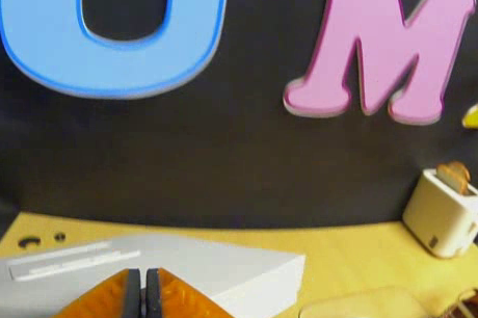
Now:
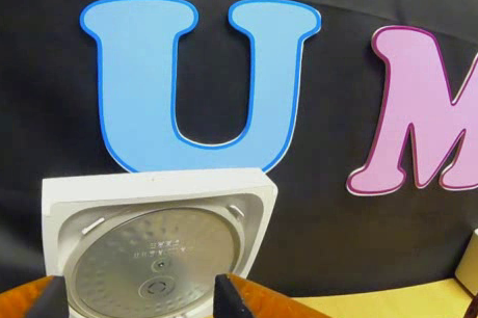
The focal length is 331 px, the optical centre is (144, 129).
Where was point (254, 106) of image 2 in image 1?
[173, 0]
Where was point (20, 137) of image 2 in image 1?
out of view
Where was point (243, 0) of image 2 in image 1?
out of view
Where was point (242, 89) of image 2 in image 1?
out of view
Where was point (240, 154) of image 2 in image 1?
[158, 52]
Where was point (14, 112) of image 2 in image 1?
out of view
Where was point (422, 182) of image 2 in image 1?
[369, 107]
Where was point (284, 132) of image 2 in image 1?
[209, 30]
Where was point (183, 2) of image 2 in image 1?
out of view
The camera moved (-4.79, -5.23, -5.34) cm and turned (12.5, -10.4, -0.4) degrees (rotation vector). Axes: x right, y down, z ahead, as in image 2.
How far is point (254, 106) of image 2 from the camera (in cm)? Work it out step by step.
Same point in image 1: (173, 0)
Lens distortion: too large to triangulate
Depth ~ 45.3 cm
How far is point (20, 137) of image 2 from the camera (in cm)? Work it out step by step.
Same point in image 1: out of view, so can't triangulate
Depth ~ 53.4 cm
